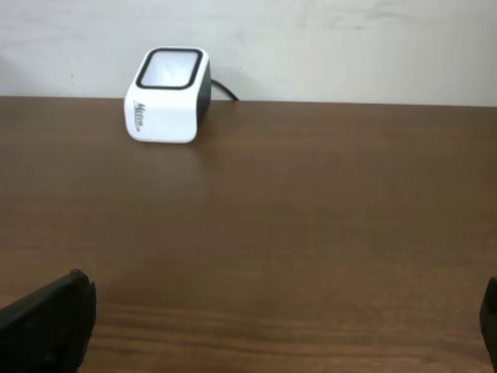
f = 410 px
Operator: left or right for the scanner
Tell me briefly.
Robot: It's left for the scanner.
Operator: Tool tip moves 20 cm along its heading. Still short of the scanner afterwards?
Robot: Yes
